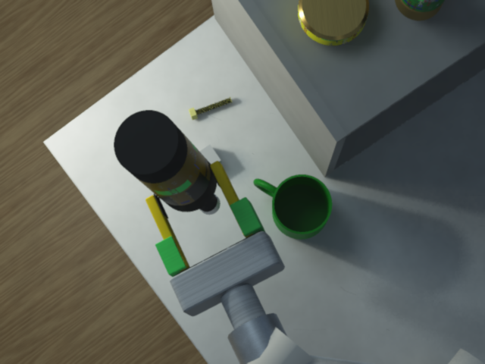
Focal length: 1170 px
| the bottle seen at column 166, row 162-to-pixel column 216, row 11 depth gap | 1.3 feet |
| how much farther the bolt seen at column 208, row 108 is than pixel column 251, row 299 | 1.2 feet |
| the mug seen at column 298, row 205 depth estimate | 5.7 feet |
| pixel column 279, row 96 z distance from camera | 5.4 feet |
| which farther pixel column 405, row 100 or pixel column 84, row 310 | pixel column 84, row 310 |
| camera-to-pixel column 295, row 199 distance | 5.7 feet |
